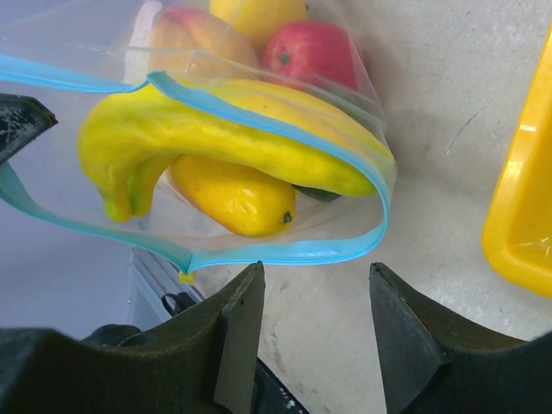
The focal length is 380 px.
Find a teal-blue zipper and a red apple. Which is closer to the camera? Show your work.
Teal-blue zipper: pixel (294, 253), depth ≈ 19.5 cm
Red apple: pixel (313, 52), depth ≈ 25.0 cm
Compare the depths: 19.5 < 25.0
Answer: teal-blue zipper
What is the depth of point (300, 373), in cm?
34.6
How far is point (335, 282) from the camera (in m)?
0.316
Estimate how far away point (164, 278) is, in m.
0.564
